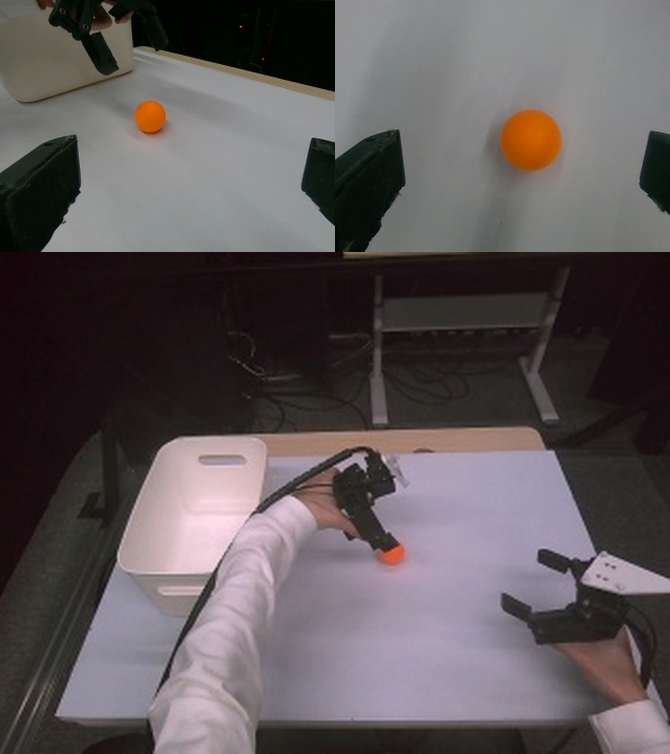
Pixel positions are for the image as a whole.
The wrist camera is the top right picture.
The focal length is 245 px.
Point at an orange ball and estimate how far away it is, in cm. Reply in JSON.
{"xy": [531, 139], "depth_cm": 15.0}
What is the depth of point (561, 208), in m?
0.18
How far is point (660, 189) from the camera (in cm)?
7.9
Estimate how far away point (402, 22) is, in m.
0.21
